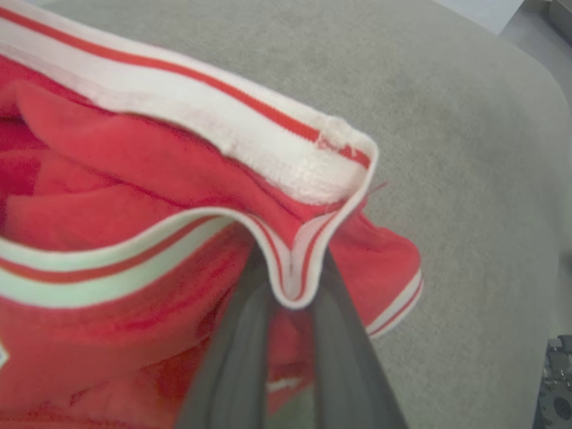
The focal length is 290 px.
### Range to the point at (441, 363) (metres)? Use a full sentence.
In this image, the depth of the point at (441, 363) is roughly 0.133 m.

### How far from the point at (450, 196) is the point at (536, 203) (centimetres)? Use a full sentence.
The point at (536, 203) and the point at (450, 196) are 7.7 cm apart.

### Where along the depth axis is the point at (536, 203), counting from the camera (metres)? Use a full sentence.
The point at (536, 203) is at a depth of 0.195 m.

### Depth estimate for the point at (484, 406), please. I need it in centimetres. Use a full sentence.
The point at (484, 406) has a depth from the camera of 12.9 cm.

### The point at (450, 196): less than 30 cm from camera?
yes

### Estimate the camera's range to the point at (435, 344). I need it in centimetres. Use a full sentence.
Relative to the camera, the point at (435, 344) sits at a depth of 13.6 cm.

